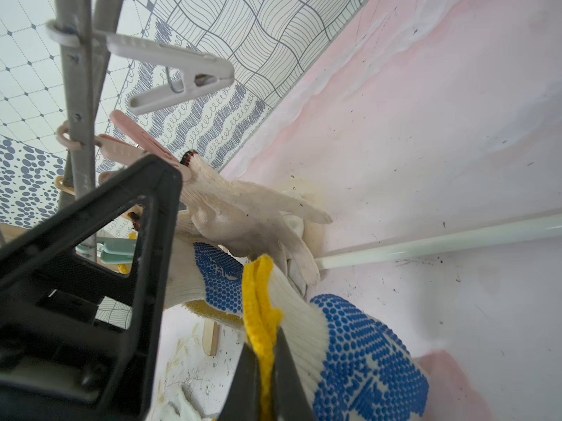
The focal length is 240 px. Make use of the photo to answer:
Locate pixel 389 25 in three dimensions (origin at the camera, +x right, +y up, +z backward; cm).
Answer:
(15.1, 24.5, -34.2)

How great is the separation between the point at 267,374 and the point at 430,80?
0.317 metres

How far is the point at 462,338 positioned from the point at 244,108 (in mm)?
507

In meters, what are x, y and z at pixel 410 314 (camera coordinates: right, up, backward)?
(0.113, -0.085, -0.221)

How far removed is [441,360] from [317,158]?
10.20 inches

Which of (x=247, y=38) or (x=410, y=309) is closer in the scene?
(x=410, y=309)

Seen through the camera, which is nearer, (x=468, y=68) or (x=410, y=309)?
(x=410, y=309)

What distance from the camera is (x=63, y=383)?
60mm

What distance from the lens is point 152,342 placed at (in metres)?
0.074

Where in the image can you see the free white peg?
(198, 65)

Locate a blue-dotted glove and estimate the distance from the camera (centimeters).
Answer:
(358, 349), 11.2 centimeters

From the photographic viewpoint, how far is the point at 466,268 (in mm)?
204

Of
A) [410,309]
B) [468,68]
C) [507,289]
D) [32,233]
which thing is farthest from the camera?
[468,68]

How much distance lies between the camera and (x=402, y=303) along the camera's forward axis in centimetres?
22.8

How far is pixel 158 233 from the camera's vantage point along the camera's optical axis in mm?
83

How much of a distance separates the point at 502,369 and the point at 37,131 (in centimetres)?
80.4

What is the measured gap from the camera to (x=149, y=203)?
8.4 centimetres

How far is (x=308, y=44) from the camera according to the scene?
17.95 inches

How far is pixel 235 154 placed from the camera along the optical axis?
1.956ft
